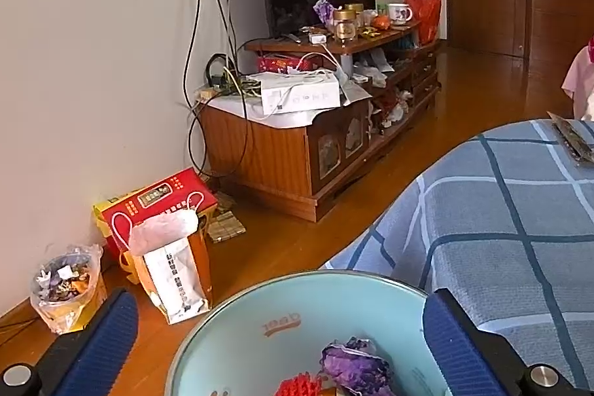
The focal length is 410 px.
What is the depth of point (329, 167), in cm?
141.4
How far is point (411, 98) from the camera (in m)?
1.97
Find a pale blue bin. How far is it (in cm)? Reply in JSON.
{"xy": [270, 333], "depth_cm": 35.4}
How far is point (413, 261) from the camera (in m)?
0.39
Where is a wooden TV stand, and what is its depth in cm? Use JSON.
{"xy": [296, 171], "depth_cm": 134.6}
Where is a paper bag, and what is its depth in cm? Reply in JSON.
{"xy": [168, 251], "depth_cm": 97.7}
